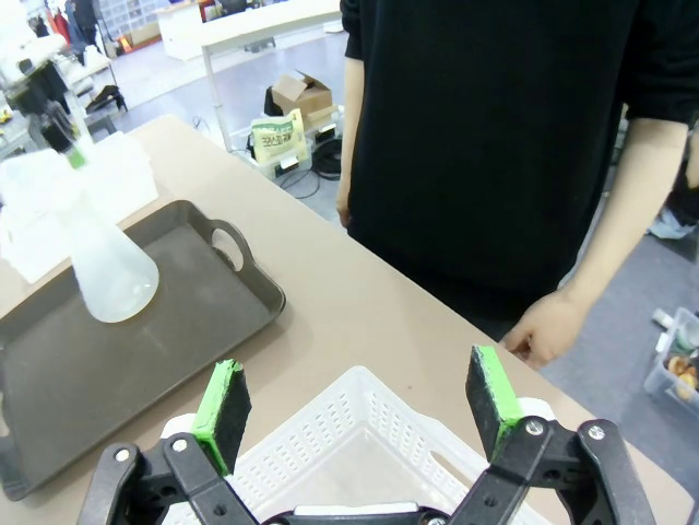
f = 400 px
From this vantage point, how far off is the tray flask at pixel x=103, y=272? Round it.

About 37 centimeters.

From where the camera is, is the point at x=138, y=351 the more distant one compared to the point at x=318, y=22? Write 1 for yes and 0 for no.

0

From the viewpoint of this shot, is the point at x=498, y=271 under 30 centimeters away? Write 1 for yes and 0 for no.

0

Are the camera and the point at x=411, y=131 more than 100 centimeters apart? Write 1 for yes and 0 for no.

0

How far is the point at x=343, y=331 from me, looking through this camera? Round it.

About 39 centimeters.

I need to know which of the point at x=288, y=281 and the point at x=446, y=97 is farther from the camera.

The point at x=288, y=281.

